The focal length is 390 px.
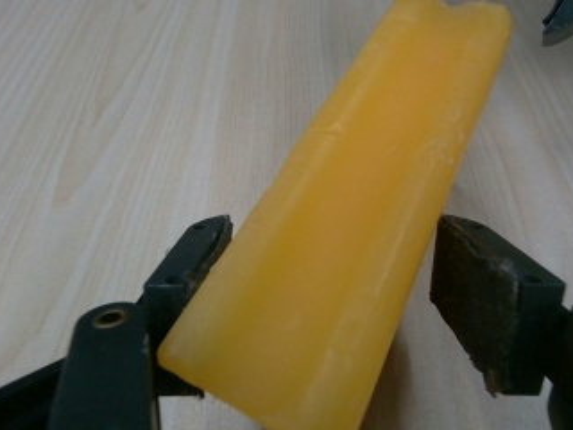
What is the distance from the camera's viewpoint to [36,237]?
0.540 feet

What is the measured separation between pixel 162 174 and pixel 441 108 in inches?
5.09

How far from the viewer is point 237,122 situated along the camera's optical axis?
188mm

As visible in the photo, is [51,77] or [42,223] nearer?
[42,223]

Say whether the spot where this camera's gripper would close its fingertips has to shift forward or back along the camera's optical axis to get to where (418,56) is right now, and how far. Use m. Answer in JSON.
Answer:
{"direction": "back", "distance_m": 0.025}

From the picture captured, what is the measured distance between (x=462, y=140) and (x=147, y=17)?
0.24 meters

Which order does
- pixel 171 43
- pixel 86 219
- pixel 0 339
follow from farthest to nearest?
pixel 171 43 > pixel 86 219 > pixel 0 339

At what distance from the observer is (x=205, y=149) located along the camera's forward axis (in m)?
0.18

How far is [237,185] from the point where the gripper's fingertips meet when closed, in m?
0.07

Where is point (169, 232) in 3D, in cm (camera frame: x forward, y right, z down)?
(15.7, -4.7, 0.7)

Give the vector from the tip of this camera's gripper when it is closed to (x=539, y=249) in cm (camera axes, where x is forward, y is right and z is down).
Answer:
(2.0, 7.5, 0.5)

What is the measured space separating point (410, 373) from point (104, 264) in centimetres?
11.8

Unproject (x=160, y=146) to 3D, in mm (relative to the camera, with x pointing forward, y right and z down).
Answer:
(186, -59, -32)

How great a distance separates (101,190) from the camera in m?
0.17

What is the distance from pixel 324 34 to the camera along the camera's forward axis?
8.70 inches

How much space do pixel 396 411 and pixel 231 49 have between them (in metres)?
0.20

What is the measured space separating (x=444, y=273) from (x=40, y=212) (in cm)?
16.6

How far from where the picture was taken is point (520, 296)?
6.5 centimetres

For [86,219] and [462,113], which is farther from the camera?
[86,219]

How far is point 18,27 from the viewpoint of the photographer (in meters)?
0.27

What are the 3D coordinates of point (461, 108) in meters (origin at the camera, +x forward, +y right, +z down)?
(0.081, 0.037, -0.023)

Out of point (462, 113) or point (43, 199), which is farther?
point (43, 199)

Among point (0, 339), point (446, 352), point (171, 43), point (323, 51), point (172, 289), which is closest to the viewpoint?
point (172, 289)

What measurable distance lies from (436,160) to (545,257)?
0.09 meters

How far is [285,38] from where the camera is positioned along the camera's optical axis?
0.22 m

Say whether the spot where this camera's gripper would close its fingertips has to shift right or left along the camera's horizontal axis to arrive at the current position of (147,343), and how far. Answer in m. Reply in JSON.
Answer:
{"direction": "left", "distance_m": 0.036}

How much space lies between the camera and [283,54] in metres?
0.21
